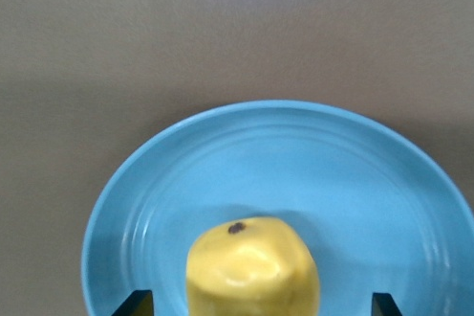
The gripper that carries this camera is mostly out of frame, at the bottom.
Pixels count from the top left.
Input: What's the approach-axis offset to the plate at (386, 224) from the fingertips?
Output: I'd say 1.0in.
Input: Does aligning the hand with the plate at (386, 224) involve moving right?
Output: Yep.
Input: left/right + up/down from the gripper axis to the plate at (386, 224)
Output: The gripper should go 2.3in to the right and 1.1in up.
